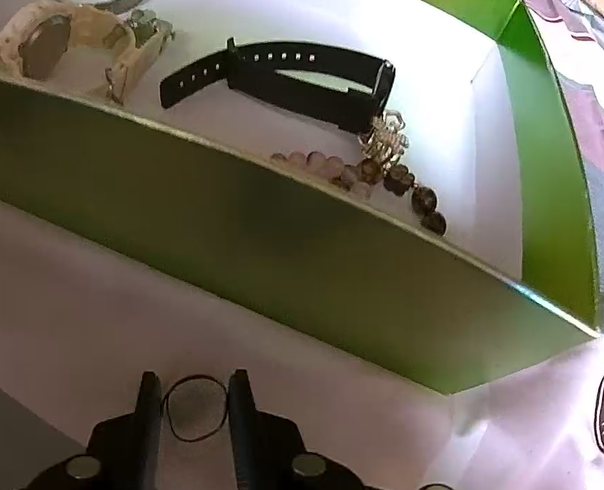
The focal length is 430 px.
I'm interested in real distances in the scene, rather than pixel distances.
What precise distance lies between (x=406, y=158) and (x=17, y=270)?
0.170m

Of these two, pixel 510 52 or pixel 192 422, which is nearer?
pixel 192 422

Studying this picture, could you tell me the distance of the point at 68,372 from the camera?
115 millimetres

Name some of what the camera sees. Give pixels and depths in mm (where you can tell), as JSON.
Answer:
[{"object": "thin dark ring", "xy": [197, 408]}, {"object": "box", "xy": [204, 212], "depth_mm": 100}]

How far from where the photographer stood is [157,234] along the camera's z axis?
4.61 inches

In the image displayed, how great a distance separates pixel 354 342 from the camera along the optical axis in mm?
135

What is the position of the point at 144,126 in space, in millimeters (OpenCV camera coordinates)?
(-31, -24, 80)

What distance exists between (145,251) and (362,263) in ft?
0.227

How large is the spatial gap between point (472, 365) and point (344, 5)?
0.212 metres

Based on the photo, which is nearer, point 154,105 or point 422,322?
point 422,322

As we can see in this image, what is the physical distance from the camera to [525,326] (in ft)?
0.316

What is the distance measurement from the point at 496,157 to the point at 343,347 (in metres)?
0.119

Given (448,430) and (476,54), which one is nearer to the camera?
(448,430)

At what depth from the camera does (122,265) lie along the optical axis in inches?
5.34

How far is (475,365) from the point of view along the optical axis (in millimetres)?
121

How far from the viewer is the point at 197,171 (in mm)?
88

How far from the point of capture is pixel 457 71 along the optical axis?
0.813 ft

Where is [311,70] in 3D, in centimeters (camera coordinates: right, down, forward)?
(0.8, -8.4, 19.8)
